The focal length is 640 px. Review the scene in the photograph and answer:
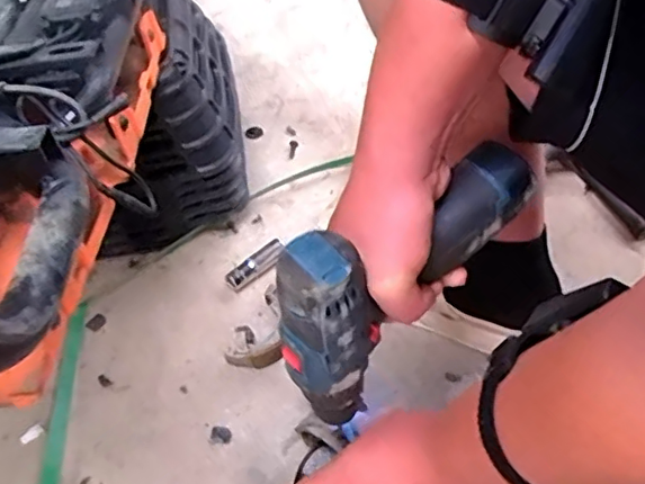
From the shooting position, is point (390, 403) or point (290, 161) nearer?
point (390, 403)

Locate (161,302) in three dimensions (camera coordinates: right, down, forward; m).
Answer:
(-0.181, 0.068, 0.725)

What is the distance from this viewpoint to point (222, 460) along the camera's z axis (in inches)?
23.39

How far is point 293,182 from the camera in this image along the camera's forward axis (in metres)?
0.86

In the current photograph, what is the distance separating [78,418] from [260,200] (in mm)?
338

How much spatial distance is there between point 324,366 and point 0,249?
283 mm

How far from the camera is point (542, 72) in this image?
0.35 m

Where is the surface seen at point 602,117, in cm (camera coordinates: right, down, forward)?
(17.3, -7.7, 39.8)

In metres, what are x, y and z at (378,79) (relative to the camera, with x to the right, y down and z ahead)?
(0.031, -0.089, 0.352)

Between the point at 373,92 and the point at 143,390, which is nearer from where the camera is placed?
the point at 373,92

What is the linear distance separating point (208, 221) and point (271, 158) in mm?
166

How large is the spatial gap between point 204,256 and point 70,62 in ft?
1.02

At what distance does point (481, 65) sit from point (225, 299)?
45.4 cm

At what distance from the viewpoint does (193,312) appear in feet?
2.34

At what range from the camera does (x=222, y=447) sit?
0.60 metres

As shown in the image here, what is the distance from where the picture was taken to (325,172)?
867 millimetres

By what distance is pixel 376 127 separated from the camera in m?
0.36

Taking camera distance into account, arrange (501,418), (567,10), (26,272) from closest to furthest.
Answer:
(501,418) < (567,10) < (26,272)

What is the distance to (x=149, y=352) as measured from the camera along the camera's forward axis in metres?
0.68

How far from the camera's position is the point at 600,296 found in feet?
1.11

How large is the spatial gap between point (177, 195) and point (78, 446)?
0.28 meters

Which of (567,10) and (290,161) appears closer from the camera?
(567,10)

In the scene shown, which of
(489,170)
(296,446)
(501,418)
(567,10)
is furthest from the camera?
(296,446)
